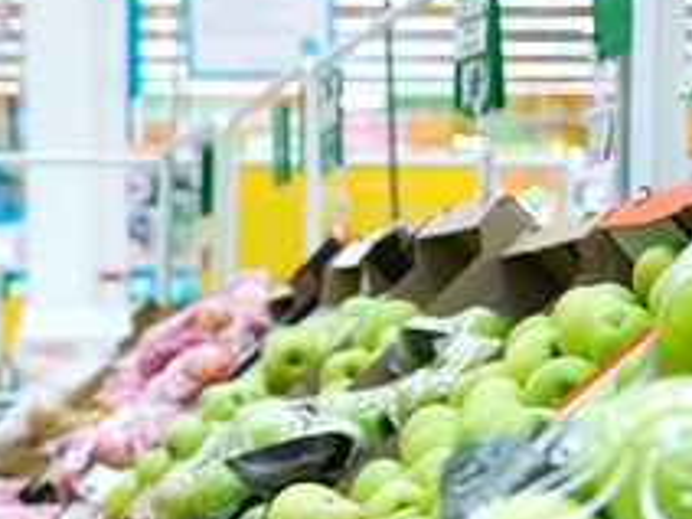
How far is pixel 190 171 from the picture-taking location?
8150 mm

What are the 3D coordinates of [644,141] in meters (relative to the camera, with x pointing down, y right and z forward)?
(-0.17, 0.43, 3.31)

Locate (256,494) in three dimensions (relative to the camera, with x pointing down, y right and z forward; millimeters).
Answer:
(341, -129, 3248)

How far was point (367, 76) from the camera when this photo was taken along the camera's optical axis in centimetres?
2450

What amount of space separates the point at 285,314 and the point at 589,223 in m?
1.84

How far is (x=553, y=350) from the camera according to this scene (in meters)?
2.91

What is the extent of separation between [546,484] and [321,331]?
9.01 ft

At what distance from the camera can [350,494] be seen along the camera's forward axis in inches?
114

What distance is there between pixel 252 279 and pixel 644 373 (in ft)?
12.6

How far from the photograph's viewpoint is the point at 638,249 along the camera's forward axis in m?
2.93

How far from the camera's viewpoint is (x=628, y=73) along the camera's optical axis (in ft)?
11.6

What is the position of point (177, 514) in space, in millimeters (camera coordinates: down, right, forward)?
(379, -249, 3315)

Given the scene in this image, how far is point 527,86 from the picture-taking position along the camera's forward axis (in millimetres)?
28167

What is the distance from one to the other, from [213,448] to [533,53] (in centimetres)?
2329

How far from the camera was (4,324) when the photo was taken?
41.8 ft

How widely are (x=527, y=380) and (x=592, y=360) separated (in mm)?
115

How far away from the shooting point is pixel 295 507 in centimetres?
279
